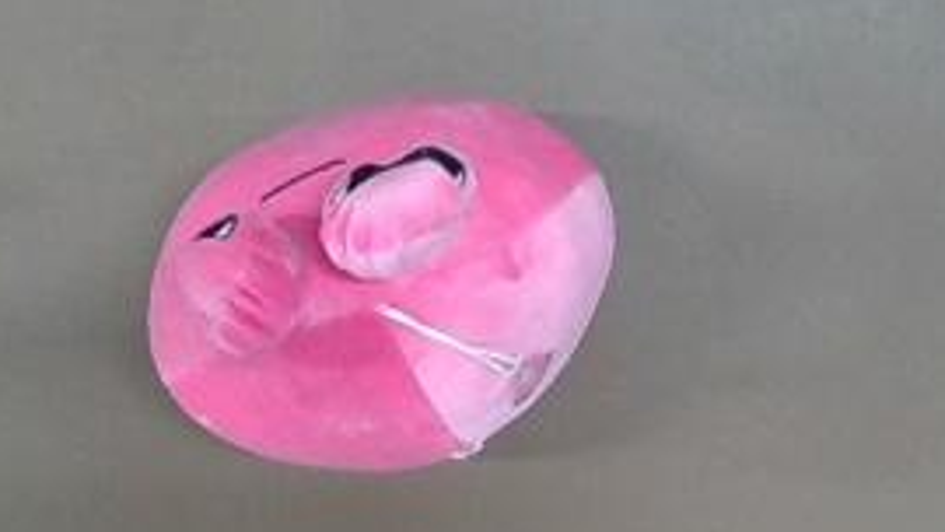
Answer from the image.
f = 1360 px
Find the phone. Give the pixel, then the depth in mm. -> not found
